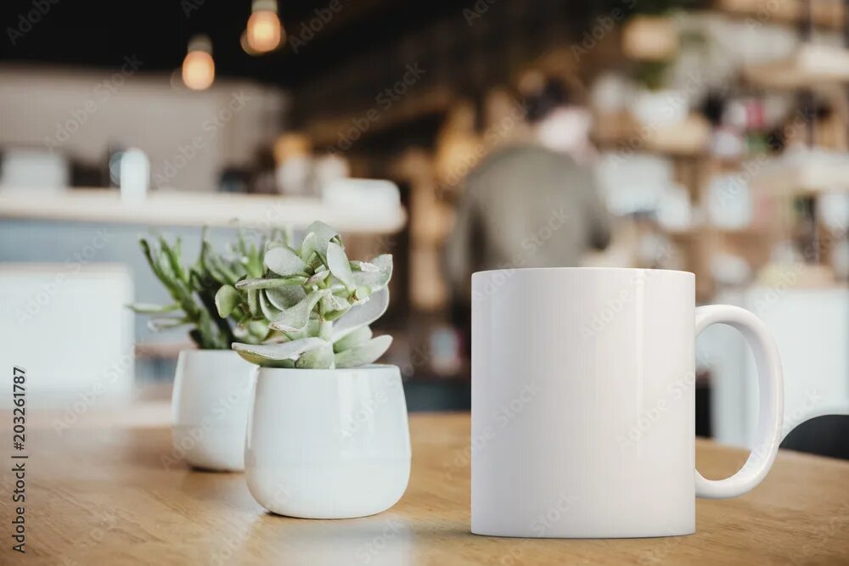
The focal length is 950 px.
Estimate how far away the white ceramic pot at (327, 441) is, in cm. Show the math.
Edges: (245, 445), (411, 446)
Actual size ≈ 10.6 cm
Apparent size = √((411 - 245)² + (446 - 445)²) = 166 px
Depth = focal length · actual size / apparent size = 950 · 10.6 / 166 = 60.7 cm
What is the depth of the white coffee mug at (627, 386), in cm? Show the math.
Edges: (470, 406), (784, 406)
Actual size ≈ 17.6 cm
Apparent size = 784 - 470 = 314 px
Depth = focal length · actual size / apparent size = 950 · 17.6 / 314 = 53.2 cm
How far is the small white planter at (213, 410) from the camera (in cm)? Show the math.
Edges: (218, 350), (203, 469)
Actual size ≈ 10.6 cm
Apparent size = √((218 - 203)² + (469 - 350)²) = 120 px
Depth = focal length · actual size / apparent size = 950 · 10.6 / 120 = 83.9 cm
